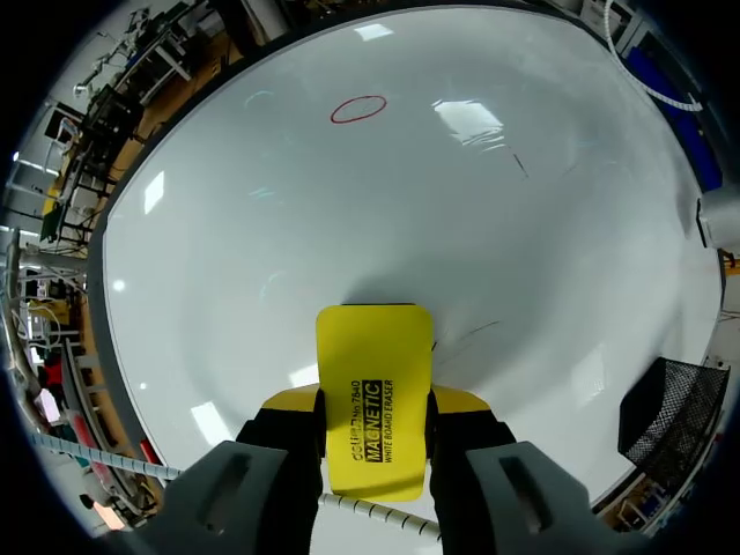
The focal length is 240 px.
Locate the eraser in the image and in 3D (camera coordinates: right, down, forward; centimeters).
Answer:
[372, 393], at (-0.1, 4.4, 9.0)

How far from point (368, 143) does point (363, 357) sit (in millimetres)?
121

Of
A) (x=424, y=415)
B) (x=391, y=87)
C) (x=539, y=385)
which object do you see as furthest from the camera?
(x=391, y=87)

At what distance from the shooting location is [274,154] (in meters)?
0.140

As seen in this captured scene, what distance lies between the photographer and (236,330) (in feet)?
0.442

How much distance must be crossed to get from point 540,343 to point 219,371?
20.4 cm

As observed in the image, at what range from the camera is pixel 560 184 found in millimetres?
115

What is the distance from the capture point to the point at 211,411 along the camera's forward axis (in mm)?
135

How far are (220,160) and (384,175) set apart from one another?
135 millimetres

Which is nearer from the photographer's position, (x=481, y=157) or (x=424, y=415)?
(x=424, y=415)

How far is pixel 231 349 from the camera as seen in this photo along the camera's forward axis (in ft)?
0.441

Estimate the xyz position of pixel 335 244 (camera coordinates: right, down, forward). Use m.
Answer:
(-0.022, -0.021, 0.130)

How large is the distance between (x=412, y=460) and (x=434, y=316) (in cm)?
7.2

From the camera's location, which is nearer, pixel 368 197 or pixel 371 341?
pixel 371 341

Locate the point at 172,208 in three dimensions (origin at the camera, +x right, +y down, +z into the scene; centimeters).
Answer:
(-17.9, -6.6, 15.2)

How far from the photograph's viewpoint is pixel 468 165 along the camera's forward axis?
12.3 centimetres

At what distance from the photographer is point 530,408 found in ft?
0.361

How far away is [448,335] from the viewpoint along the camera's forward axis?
120 millimetres
